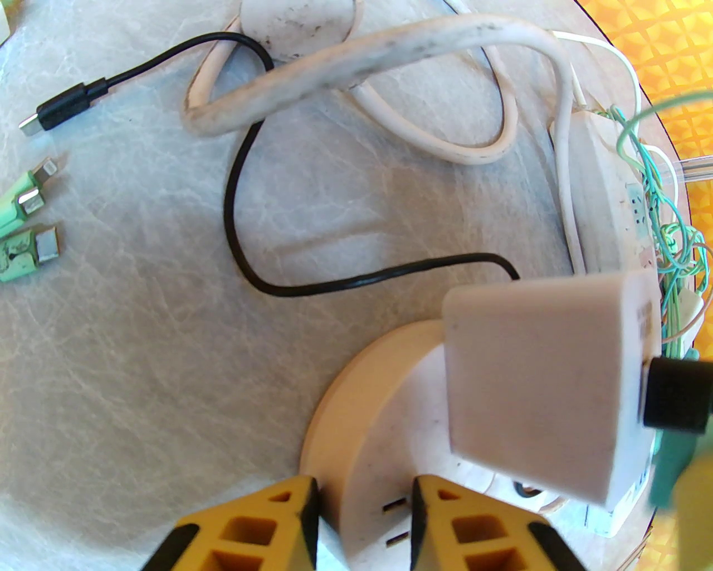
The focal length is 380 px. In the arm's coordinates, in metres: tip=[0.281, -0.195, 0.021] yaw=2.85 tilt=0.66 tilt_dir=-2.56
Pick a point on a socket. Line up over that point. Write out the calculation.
Socket: pixel (357, 424)
Where the gripper would land: (332, 470)
Error right in the image ~ 0.003 m
Error up in the image ~ 0.015 m
Image right, in the arm's axes = (cos(yaw), sin(yaw)) = (cos(2.85), sin(2.85)) = (-0.958, 0.287)
Image up, in the arm's axes = (-sin(yaw), cos(yaw)) = (-0.287, -0.958)
Move = error right * image right + error up * image up = 0.003 * (-0.958, 0.287) + 0.015 * (-0.287, -0.958) = (-0.007, -0.014) m
Goal = tip + move = (0.281, -0.195) + (-0.007, -0.014) = (0.274, -0.209) m
Distance to move = sqrt((-0.007)**2 + (-0.014)**2) = 0.016 m
Lined up to begin with (within 0.02 m)? 0.016 < 0.02, so yes
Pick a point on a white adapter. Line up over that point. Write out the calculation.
White adapter: pixel (540, 379)
Where the gripper would land: (332, 470)
Error right in the image ~ 0.024 m
Error up in the image ~ 0.029 m
Image right, in the arm's axes = (cos(yaw), sin(yaw)) = (cos(2.85), sin(2.85)) = (-0.958, 0.287)
Image up, in the arm's axes = (-sin(yaw), cos(yaw)) = (-0.287, -0.958)
Move = error right * image right + error up * image up = 0.024 * (-0.958, 0.287) + 0.029 * (-0.287, -0.958) = (-0.031, -0.021) m
Goal = tip + move = (0.281, -0.195) + (-0.031, -0.021) = (0.250, -0.216) m
Distance to move = sqrt((-0.031)**2 + (-0.021)**2) = 0.037 m
Lined up to begin with (within 0.02 m)? 0.037 >= 0.02, so no
